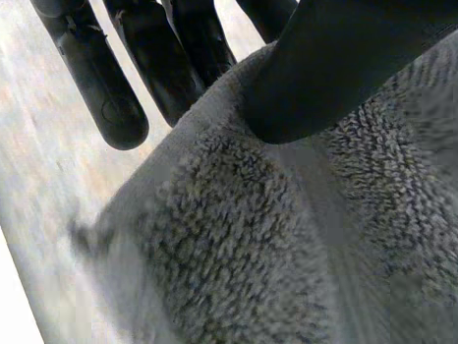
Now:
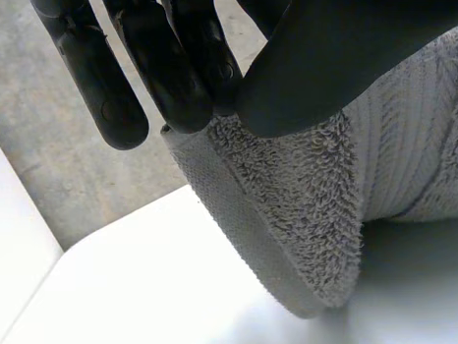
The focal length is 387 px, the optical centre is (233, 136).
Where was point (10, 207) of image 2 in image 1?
out of view
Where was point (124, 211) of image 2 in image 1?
out of view
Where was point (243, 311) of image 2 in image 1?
out of view
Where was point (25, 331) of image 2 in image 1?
out of view
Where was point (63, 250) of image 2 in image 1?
out of view
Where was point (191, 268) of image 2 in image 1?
out of view
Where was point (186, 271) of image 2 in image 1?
out of view
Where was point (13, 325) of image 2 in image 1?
out of view
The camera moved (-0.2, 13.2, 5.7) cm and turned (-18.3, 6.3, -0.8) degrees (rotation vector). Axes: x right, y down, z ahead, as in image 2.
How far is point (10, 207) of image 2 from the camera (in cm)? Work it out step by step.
Same point in image 1: out of view, so can't triangulate
Depth ~ 53.1 cm
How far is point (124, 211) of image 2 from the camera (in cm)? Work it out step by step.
Same point in image 1: out of view, so can't triangulate
Depth ~ 63.0 cm
